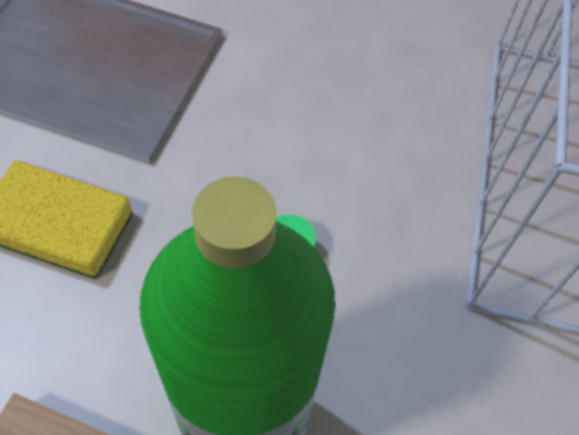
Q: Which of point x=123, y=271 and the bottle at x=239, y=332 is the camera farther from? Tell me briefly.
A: It would be point x=123, y=271.
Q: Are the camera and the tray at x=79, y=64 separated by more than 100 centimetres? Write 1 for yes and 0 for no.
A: 0
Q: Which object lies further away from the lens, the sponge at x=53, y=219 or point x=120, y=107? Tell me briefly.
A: I'd go with point x=120, y=107.
